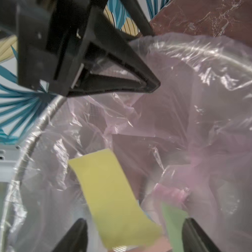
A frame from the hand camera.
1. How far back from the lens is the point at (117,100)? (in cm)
17.6
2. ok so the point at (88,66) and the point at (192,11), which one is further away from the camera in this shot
point at (192,11)
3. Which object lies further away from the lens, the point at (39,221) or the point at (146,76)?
point at (39,221)
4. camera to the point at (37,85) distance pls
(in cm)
12.2
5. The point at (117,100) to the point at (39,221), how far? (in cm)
13.4
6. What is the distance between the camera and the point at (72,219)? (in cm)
18.7
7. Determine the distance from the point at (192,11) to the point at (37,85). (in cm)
52.3
